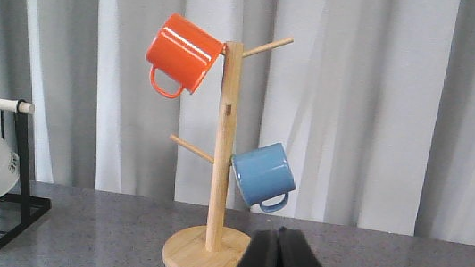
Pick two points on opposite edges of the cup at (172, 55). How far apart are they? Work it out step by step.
Actual size ≈ 6.8 cm
Edge pixels: (152, 42), (204, 76)
Size in the image = √((204 - 152)² + (76 - 42)²) = 62 px
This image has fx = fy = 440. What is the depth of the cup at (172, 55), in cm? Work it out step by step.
Depth = focal length × actual size / size in the image = 440 × 6.8 / 62 = 48.3 cm
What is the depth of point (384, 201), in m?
0.718
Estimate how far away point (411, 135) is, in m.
0.674
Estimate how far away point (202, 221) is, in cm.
68.0
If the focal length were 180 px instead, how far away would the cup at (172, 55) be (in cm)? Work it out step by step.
Depth = focal length × actual size / size in the image = 180 × 6.8 / 62 = 19.7 cm
